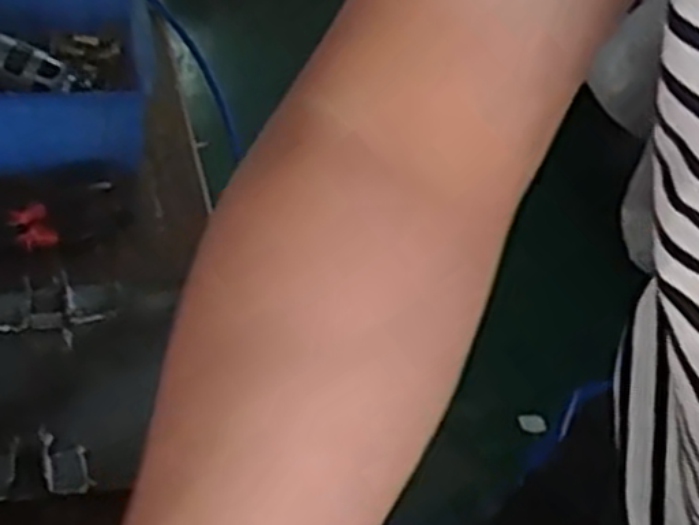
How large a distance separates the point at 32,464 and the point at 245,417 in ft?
1.04

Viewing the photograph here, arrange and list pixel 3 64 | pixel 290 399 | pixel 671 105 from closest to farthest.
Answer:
pixel 671 105 < pixel 290 399 < pixel 3 64

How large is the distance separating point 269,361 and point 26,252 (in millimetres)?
453

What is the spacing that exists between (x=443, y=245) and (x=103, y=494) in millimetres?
339

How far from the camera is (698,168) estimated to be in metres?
0.27

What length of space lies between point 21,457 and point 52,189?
27.1cm

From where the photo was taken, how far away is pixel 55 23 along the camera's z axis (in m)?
0.89

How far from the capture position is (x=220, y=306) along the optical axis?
0.34 metres

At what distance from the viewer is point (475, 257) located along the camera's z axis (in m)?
0.36

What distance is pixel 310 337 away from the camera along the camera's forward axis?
331mm

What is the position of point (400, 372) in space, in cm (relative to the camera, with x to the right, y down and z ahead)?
(1.7, 3.6, 34.9)

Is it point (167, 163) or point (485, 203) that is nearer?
point (485, 203)

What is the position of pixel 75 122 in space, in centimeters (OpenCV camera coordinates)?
(-20.8, -10.7, 79.2)

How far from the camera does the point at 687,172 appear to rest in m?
0.27

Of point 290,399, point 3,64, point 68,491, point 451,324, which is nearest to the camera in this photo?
point 290,399

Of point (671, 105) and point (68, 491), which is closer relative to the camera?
point (671, 105)

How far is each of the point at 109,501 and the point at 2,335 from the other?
147 mm

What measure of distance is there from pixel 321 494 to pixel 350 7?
0.16 meters

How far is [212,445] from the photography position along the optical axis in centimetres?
32.6

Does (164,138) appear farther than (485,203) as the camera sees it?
Yes

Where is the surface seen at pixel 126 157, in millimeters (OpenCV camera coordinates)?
(-182, -85, 850)

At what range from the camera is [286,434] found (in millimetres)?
321

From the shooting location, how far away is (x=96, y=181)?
0.83 m
